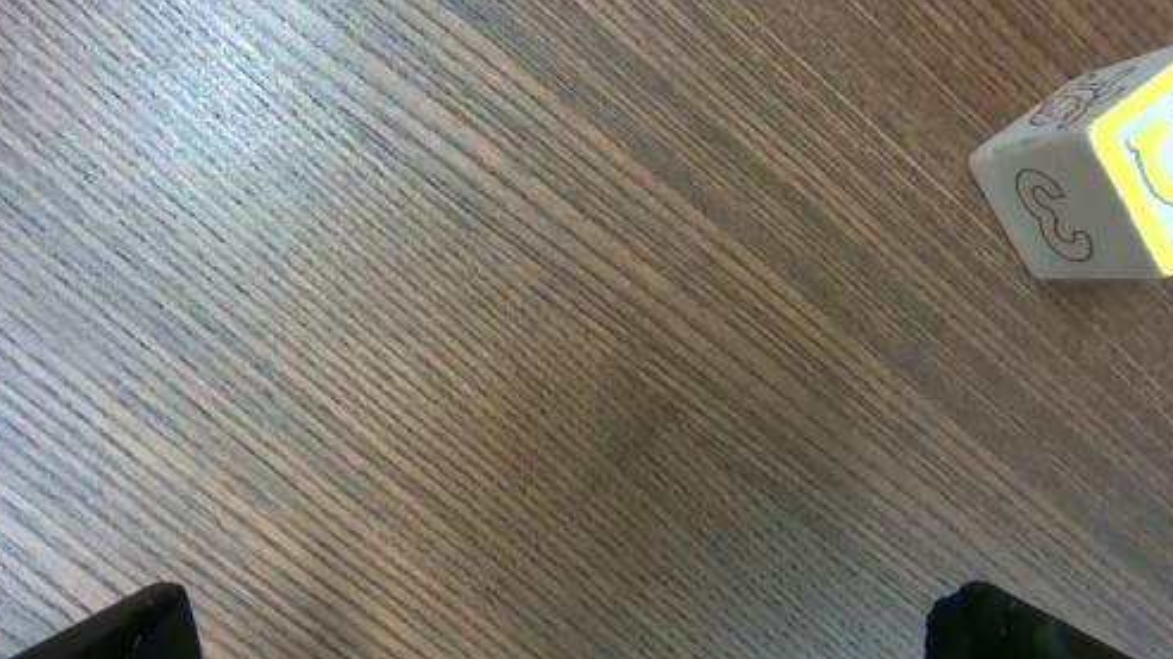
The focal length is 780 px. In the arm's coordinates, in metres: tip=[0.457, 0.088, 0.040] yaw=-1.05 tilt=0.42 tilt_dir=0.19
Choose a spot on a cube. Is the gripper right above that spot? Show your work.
Cube: pixel (1138, 162)
Where the gripper would land: (534, 513)
Offset right in the image ≈ 0.095 m
Offset up in the image ≈ 0.064 m
Image right, in the arm's axes = (cos(yaw), sin(yaw)) = (cos(-1.05), sin(-1.05)) = (0.498, -0.867)
Image up, in the arm's axes = (-sin(yaw), cos(yaw)) = (0.867, 0.498)
Move = offset right * image right + offset up * image up = 0.095 * (0.498, -0.867) + 0.064 * (0.867, 0.498) = (0.103, -0.050) m
Target = tip + move = (0.457, 0.088) + (0.103, -0.050) = (0.560, 0.038) m
Length of the move = sqrt(0.103^2 + (-0.050)^2) = 0.114 m
Lined up (within 0.02 m)? 0.114 >= 0.02, so no
